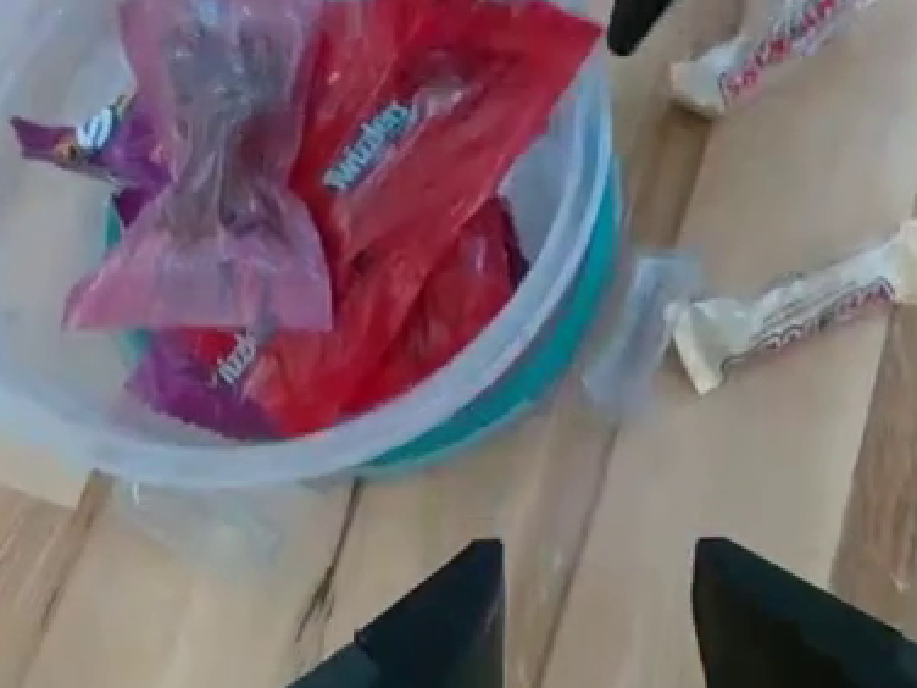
**Question:** Would a gripper starting at the left edge of the image have less or more risk of hitting the pink packet at (x=218, y=264) than one at the right edge?
**Answer:** More

**Question:** If the photo were flipped horizontally, which side would the pale long wrapper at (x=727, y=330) be on, left or right?
**Answer:** Left

**Question:** If the pale long wrapper is struck on the side facing toward the purple packet at (x=108, y=152), which way does it get knocked from the camera's view, left or right?
**Answer:** Right

**Question:** Sliding the camera sideways to centre the purple packet at (x=108, y=152), which way should it move, left or right?
**Answer:** Left

